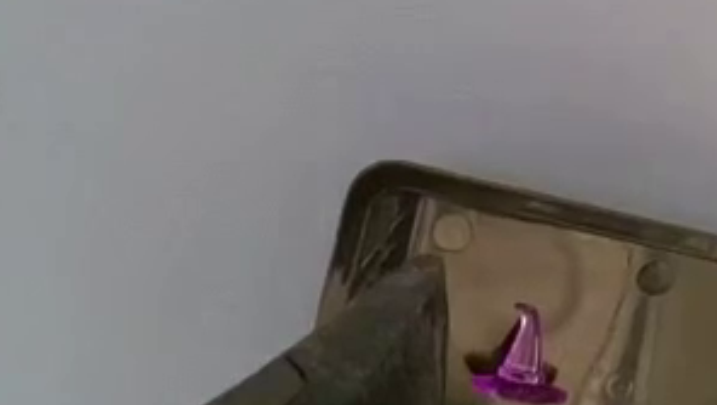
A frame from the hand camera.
Estimate depth: the small dark bin seen at (706, 306).
[1] 0.18 metres
[2] 0.28 metres
[3] 0.12 metres
[4] 0.08 metres
=> 1
Does the camera see the spot at pixel (383, 20) at a greater distance than the spot at pixel (267, 391)?
[1] Yes
[2] No
=> 1
Can you measure the small dark bin seen at (706, 306) to the purple hat-shaped trinket seen at (517, 357)? A rough figure will do.
=> 0.05 metres.
is the camera less than 0.1 metres away from the spot at pixel (647, 54)
[1] No
[2] Yes
=> 1
